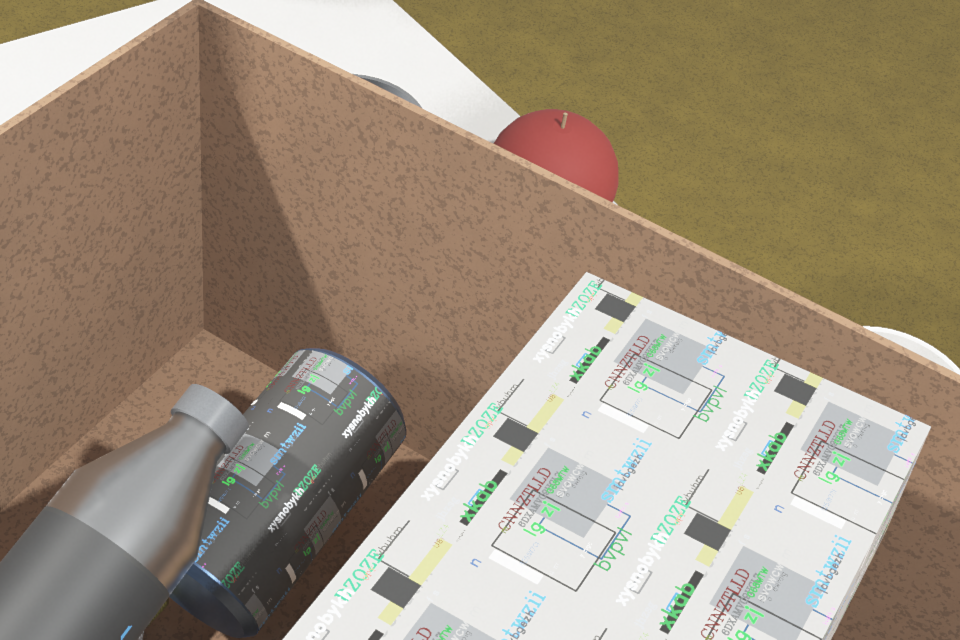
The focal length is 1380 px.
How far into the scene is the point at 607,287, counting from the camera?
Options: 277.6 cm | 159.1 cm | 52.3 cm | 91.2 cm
52.3 cm
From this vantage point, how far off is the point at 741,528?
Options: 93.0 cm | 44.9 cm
44.9 cm
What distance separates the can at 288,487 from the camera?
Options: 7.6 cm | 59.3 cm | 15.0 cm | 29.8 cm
59.3 cm
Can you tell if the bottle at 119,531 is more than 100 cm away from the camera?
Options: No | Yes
No
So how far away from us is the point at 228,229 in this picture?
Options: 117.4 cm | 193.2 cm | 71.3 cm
71.3 cm
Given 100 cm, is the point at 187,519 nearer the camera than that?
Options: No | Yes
Yes
